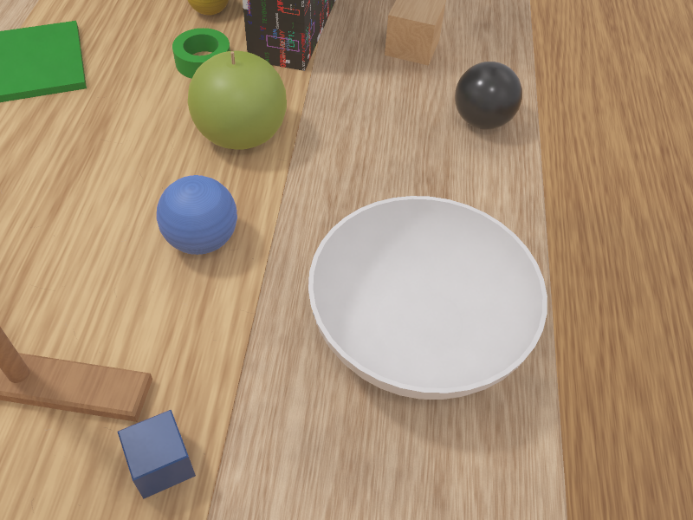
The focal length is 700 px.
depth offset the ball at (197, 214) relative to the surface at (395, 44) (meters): -0.184
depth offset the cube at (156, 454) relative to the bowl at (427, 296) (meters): -0.107
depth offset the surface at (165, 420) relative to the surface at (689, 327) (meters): -1.049
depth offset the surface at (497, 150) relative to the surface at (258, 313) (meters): 0.108
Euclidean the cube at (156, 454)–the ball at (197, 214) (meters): 0.162
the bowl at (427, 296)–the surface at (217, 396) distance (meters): 0.161
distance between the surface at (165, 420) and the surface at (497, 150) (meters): 0.356
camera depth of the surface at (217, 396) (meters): 0.446
